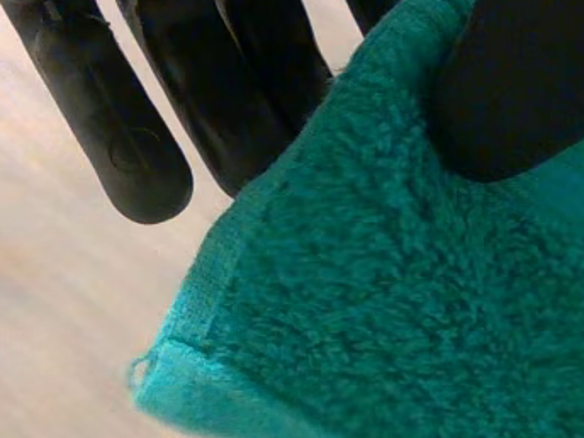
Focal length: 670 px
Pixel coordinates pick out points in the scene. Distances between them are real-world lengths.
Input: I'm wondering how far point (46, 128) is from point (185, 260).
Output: roughly 15.4 cm
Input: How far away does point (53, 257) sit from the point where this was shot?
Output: roughly 53.3 cm
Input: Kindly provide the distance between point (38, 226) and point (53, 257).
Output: roughly 2.7 cm
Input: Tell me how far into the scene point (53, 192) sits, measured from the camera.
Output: roughly 53.8 cm
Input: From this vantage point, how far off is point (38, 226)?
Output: roughly 53.3 cm
